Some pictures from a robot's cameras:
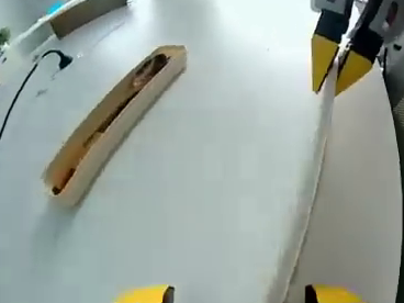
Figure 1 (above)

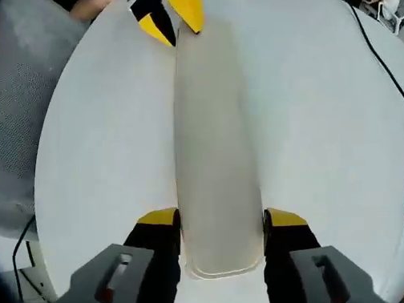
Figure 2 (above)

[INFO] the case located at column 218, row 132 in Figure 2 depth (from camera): 4.7 inches
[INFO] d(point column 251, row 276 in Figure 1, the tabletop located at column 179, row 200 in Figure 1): 3.1 inches
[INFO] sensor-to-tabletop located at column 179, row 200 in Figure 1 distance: 7.0 inches
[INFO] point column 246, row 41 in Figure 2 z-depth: 6.5 inches
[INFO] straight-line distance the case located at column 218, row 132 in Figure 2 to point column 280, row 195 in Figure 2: 3.1 inches
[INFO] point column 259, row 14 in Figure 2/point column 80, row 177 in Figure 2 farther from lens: point column 259, row 14 in Figure 2
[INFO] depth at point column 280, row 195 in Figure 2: 5.2 inches
